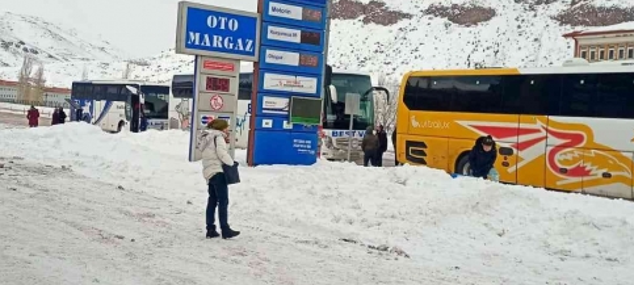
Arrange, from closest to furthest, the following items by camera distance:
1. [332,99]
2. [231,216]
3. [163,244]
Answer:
1. [163,244]
2. [231,216]
3. [332,99]

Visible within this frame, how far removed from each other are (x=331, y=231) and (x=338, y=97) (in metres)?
14.1

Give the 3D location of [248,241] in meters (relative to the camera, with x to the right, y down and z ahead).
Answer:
(-0.94, 1.34, 8.98)

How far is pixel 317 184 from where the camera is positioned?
40.9 feet

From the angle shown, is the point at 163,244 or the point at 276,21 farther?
the point at 276,21

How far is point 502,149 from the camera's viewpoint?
17.7 m

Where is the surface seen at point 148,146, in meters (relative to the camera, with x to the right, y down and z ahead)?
(-5.72, 0.14, 22.08)

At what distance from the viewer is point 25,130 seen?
2440cm

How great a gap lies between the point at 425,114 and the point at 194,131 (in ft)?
22.3

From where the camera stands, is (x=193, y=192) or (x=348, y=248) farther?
(x=193, y=192)

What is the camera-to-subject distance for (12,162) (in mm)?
17820

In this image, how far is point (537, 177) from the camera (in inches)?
665

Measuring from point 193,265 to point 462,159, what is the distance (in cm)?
1223

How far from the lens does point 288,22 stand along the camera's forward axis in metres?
19.0

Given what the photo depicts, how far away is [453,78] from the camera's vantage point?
62.2 feet

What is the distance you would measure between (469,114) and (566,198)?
6735 mm

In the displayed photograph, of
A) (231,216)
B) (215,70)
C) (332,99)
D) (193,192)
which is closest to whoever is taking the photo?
(231,216)

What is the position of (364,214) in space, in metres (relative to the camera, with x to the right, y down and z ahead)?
(0.77, 1.19, 11.05)

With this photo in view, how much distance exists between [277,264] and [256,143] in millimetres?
10963

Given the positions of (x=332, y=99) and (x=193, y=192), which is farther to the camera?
(x=332, y=99)

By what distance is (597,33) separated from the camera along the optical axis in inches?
2983

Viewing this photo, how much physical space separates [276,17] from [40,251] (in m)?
12.5

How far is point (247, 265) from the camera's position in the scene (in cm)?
745
